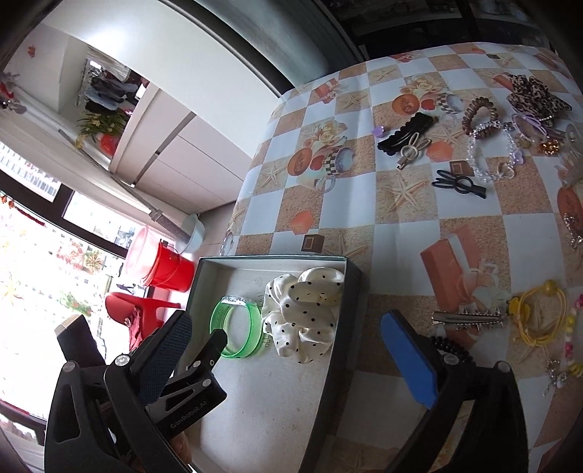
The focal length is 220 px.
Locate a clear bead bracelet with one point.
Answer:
(492, 153)

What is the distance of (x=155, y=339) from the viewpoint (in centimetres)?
7.7

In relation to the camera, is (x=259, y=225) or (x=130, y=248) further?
(x=130, y=248)

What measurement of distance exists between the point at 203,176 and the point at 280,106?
847mm

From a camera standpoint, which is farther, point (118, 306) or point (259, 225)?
point (118, 306)

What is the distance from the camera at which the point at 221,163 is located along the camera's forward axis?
100.4 cm

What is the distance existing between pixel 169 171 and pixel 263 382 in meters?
1.276

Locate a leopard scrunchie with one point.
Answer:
(534, 95)

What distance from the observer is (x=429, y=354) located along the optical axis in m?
0.066

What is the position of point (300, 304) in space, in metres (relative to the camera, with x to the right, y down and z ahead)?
(0.010, 0.037, 0.147)

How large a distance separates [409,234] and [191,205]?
1.617 metres

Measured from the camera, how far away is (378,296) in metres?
0.173

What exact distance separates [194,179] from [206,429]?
123.5 cm

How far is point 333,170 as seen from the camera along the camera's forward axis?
0.843ft

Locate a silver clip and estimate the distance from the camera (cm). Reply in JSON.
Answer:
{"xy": [468, 319], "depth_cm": 11.7}

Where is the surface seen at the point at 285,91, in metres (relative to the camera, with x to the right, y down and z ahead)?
(0.000, -0.409, 0.481)

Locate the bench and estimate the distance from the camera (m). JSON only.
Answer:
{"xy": [401, 226], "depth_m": 0.182}

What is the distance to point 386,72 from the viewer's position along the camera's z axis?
269 mm

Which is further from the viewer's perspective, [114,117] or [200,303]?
[114,117]

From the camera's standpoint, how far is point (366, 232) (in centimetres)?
20.2

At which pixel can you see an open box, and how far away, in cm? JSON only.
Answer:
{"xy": [355, 291], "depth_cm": 17.7}

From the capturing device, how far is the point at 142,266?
1217mm
